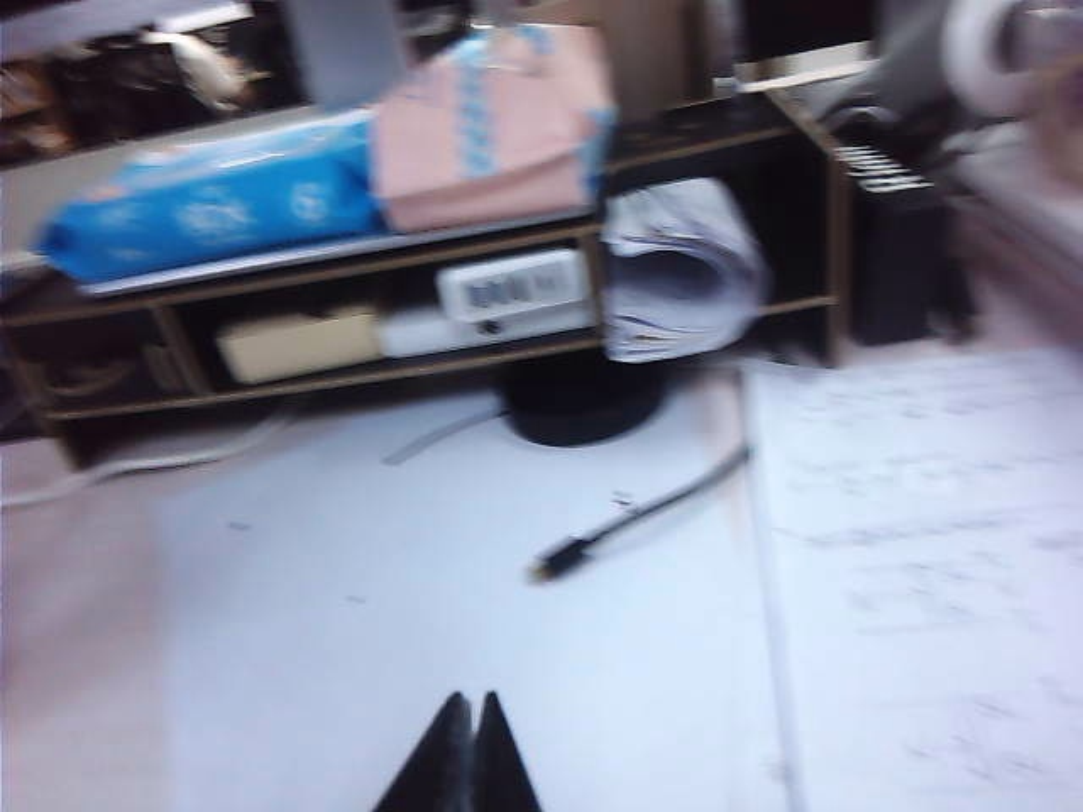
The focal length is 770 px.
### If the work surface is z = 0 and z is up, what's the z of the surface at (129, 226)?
0.144 m

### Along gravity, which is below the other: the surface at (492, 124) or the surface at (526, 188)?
the surface at (526, 188)

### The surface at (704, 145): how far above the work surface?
0.109 m

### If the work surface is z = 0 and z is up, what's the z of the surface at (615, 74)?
0.141 m

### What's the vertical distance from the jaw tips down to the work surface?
0.157 m

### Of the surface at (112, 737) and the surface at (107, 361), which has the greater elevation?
the surface at (107, 361)

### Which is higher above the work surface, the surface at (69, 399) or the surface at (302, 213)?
the surface at (302, 213)

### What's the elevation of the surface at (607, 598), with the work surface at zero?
0.000 m

